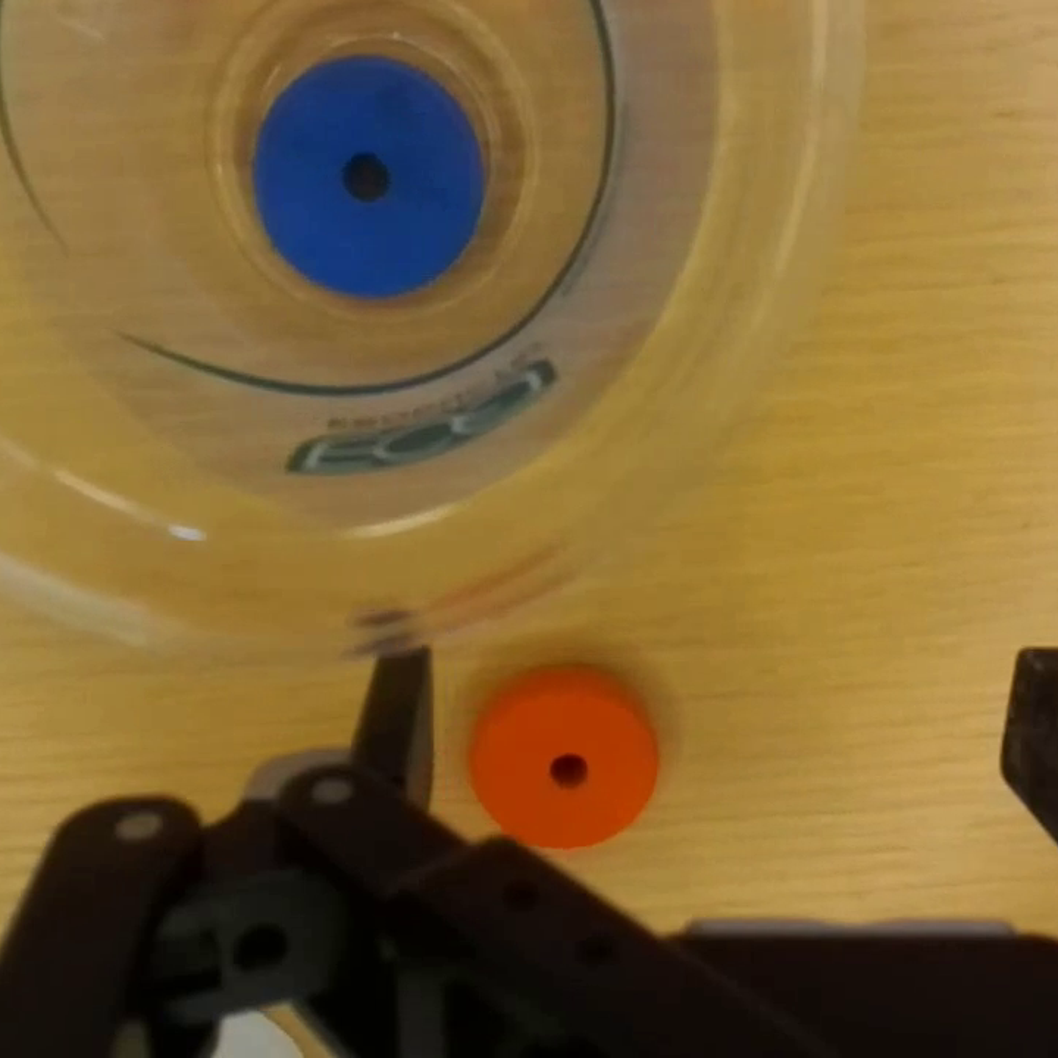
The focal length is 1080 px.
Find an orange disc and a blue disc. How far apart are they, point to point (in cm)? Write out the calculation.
Orange disc: pixel (565, 747), depth ≈ 21.1 cm
Blue disc: pixel (369, 156), depth ≈ 17.9 cm
Offset in the image plane ≈ 11.0 cm
Depth offset = 21.1 - 17.9 = 3.2 cm
Distance = sqrt(offset in the image plane^2 + depth offset^2) = sqrt(11.0^2 + 3.2^2) = 11.5 cm
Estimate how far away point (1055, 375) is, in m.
0.199
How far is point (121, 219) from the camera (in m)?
0.187
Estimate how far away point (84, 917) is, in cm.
9.4
